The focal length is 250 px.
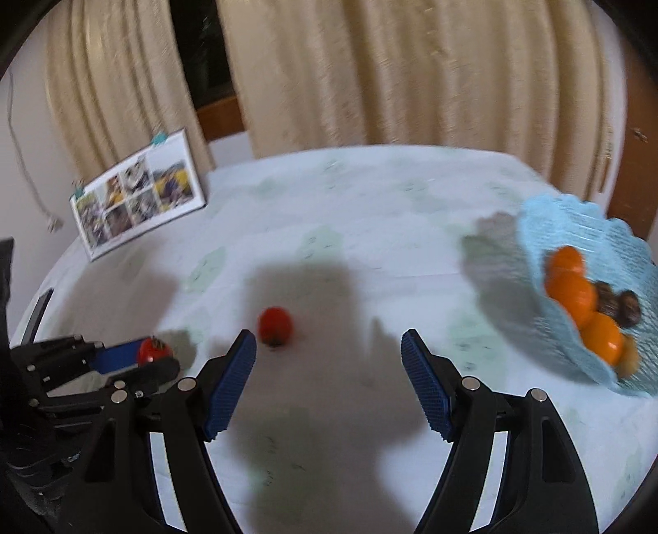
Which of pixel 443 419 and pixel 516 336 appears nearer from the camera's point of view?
pixel 443 419

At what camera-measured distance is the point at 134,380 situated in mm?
103

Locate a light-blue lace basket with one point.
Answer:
[592,295]

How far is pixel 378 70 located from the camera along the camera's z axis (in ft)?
1.384

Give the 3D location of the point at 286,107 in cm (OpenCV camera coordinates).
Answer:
(-10.6, -42.7, 56.4)

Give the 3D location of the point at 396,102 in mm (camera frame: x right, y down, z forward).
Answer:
(192, -455, 563)

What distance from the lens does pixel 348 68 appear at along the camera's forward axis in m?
0.503

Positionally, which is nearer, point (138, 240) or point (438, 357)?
point (438, 357)

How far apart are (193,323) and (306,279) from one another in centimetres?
10.9

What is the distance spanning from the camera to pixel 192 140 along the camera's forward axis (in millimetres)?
587

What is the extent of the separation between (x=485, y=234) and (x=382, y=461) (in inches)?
8.96

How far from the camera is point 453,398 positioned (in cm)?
6.6

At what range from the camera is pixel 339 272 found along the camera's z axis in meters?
0.217

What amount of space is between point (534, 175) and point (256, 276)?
0.486m

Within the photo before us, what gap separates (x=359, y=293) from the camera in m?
0.196

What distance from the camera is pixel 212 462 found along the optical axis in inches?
4.36

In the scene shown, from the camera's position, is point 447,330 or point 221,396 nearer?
point 221,396

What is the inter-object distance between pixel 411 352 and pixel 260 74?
2.263ft
